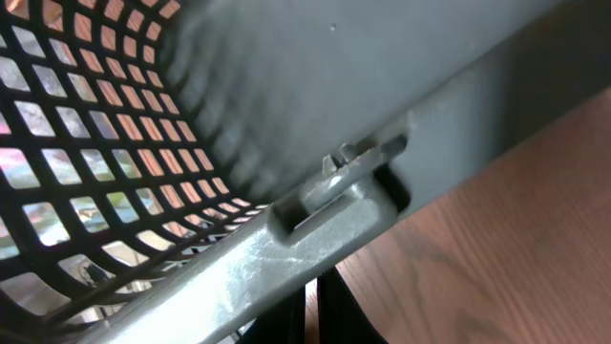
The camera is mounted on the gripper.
<question>Where along the depth axis is the surface at x=286, y=180, counting from the camera?
(a) 53.6 centimetres (b) 32.3 centimetres</question>
<answer>b</answer>
<question>How much distance lies between the surface at x=375, y=102 and the surface at x=266, y=21, point to point?
(a) 23.9 centimetres (b) 14.3 centimetres</question>
<answer>b</answer>
<question>Checking: how far is the surface at x=559, y=186 from my camera right now?
(a) 28.5 centimetres (b) 57.5 centimetres (c) 7.0 centimetres (d) 14.1 centimetres</question>
<answer>a</answer>
<question>please estimate depth for the surface at x=392, y=232
(a) 94.8 centimetres (b) 55.1 centimetres (c) 18.6 centimetres (d) 32.1 centimetres</question>
<answer>d</answer>
<question>Range to the surface at x=381, y=281?
(a) 32.4 centimetres (b) 47.5 centimetres</question>
<answer>a</answer>
<question>what's the real distance the surface at x=239, y=87 to the surface at x=559, y=186
(a) 14.7 centimetres (b) 22.0 centimetres (c) 33.0 centimetres (d) 49.3 centimetres</question>
<answer>c</answer>
<question>dist the surface at x=392, y=232 to the surface at x=381, y=281?
(a) 10.1 centimetres (b) 5.3 centimetres (c) 19.1 centimetres</question>
<answer>b</answer>
<question>I want to know how far the surface at x=375, y=102 is from the camera.
(a) 44.6 centimetres (b) 65.2 centimetres (c) 30.5 centimetres (d) 20.9 centimetres</question>
<answer>c</answer>
